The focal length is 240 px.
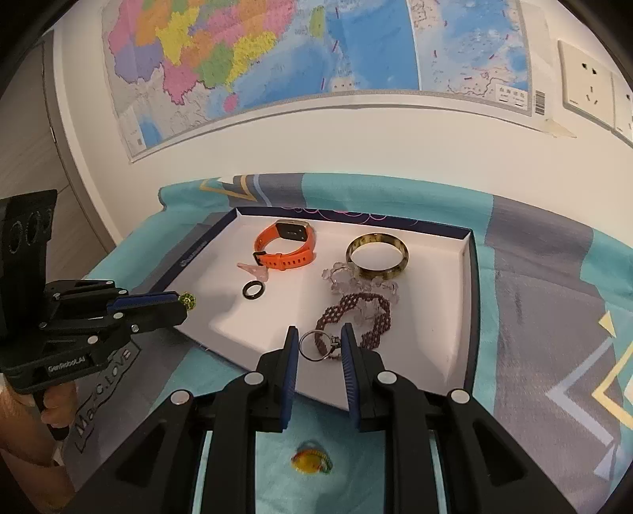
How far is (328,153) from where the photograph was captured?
300 millimetres

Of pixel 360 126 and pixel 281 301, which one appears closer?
pixel 281 301

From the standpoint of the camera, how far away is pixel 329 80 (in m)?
0.225

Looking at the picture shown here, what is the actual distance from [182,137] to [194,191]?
0.404 ft

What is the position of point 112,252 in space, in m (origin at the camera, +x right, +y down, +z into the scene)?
(-0.447, -0.045, 0.382)

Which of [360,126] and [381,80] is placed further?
[360,126]

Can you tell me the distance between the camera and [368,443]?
0.404 ft

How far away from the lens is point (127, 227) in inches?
35.53

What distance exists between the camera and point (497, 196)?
22.2 cm

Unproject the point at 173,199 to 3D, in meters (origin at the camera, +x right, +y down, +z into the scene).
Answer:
(-0.348, -0.178, 0.484)

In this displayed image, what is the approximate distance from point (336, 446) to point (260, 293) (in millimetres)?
153

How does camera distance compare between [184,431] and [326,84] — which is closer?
[184,431]

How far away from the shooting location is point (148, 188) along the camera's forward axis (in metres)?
0.570

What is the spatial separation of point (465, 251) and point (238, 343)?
0.232m

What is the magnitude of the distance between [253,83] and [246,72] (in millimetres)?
25

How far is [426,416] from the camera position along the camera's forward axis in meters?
0.064

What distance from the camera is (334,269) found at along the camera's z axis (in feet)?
0.749
